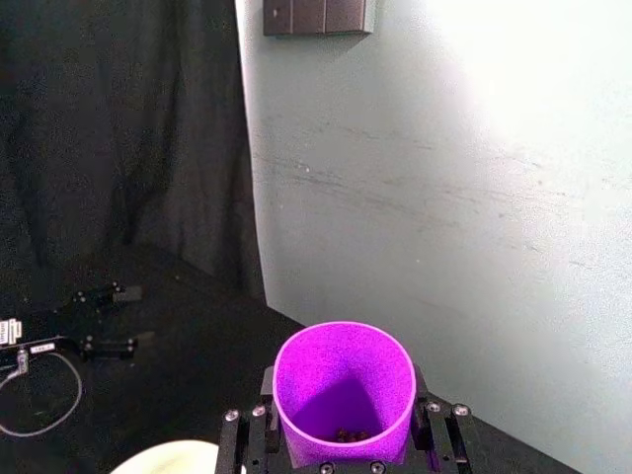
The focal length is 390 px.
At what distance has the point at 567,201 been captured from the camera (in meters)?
0.608

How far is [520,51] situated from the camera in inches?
23.30

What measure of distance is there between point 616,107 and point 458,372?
0.563 metres

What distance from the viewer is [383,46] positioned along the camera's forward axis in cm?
72.8

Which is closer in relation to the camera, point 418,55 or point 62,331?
point 62,331

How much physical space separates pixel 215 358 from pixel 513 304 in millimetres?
531

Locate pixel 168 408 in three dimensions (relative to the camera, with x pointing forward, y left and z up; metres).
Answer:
(0.489, 0.186, -0.217)

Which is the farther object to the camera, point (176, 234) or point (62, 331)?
point (176, 234)

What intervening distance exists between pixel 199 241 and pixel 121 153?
0.287m

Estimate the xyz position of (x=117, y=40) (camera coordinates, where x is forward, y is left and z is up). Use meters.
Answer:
(0.778, 0.400, 0.397)

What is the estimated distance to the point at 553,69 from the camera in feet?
1.876

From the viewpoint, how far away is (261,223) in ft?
3.595

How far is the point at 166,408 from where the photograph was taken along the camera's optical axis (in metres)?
0.489

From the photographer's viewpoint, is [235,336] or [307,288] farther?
[307,288]

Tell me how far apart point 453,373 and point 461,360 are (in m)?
0.042

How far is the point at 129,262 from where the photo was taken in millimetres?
835

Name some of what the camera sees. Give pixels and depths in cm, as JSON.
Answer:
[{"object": "black curtain", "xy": [118, 128], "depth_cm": 83.4}]

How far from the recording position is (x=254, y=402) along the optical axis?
50.2 cm
